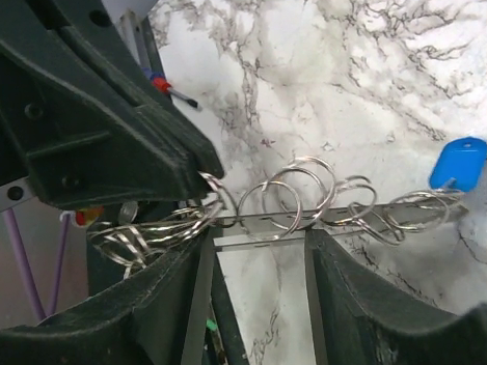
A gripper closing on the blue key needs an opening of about 21 mm.
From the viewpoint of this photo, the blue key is 193 mm away.
